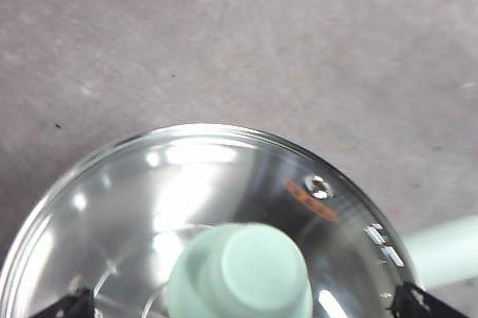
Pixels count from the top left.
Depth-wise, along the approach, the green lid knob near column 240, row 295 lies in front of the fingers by 10 mm.
